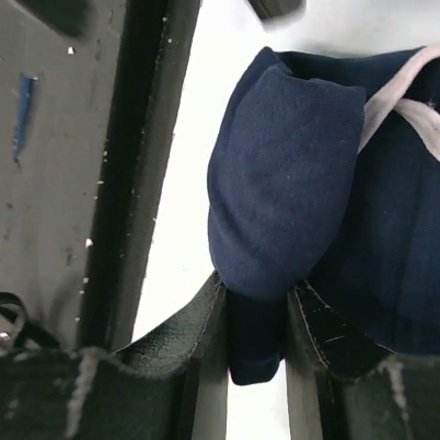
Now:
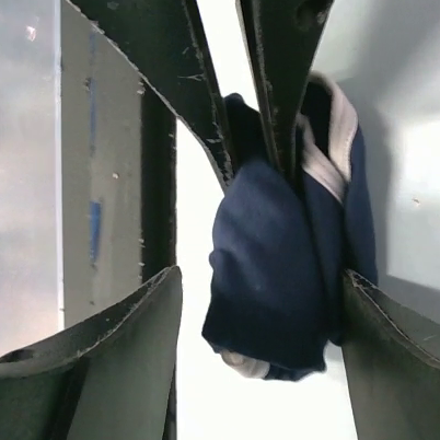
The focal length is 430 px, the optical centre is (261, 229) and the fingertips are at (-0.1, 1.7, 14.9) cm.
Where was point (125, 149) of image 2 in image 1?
[94, 19]
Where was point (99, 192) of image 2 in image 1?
[37, 64]
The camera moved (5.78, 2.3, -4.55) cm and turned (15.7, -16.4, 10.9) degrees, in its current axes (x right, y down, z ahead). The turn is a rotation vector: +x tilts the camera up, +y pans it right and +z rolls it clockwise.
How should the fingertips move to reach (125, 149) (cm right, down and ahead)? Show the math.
In image 1: (94, 19)
Lens distortion: small
Without the rotation = (94, 19) rotated by (-15.7, 16.4, -10.9) degrees = (211, 178)
Disparity in x = 211 - 125 = 86 px
Pixels from centre = 211 - 261 = -50 px
Depth = (focal length · move right - pixels from centre · move ahead) / disparity = (430 · 5.78 - (-50) · (-4.55)) / 86 = (2485.4 - 227.5) / 86 = 2257.9 / 86 = 26.3 cm
Right of the camera = (x - centre x) · depth / focal length = (125 - 261) · 26.3 / 430 = -8.3 cm
Down from the camera = (y - centre y) · depth / focal length = (149 - 229) · 26.3 / 430 = -4.9 cm
Offset = (right, down, depth) - fingertips = (-8.3, -4.9, 26.3) - (-0.1, 1.7, 14.9) = (-8.2, -6.6, 11.4) cm
Would closing now pinch that exact spot? no
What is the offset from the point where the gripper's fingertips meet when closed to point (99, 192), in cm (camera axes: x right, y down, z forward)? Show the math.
In image 1: (37, 64)
Lens distortion: small
Without the rotation = (37, 64) rotated by (-15.7, 16.4, -10.9) degrees = (171, 226)
Disparity in x = 171 - 99 = 72 px
Pixels from centre = 171 - 261 = -90 px
Depth = (focal length · move right - pixels from centre · move ahead) / disparity = (430 · 5.78 - (-90) · (-4.55)) / 72 = (2485.4 - 409.5) / 72 = 2075.9 / 72 = 28.8 cm
Right of the camera = (x - centre x) · depth / focal length = (99 - 261) · 28.8 / 430 = -10.9 cm
Down from the camera = (y - centre y) · depth / focal length = (192 - 229) · 28.8 / 430 = -2.5 cm
Offset = (right, down, depth) - fingertips = (-10.9, -2.5, 28.8) - (-0.1, 1.7, 14.9) = (-10.8, -4.2, 13.9) cm
Would closing now pinch that exact spot? no
